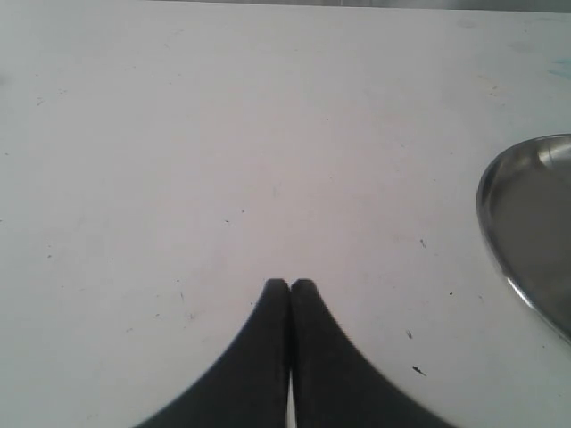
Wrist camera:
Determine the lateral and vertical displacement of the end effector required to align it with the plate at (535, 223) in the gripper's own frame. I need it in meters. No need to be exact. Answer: 0.18 right, 0.06 down
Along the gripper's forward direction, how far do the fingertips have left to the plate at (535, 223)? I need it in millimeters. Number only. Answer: 196
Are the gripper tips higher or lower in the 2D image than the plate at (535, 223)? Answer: lower
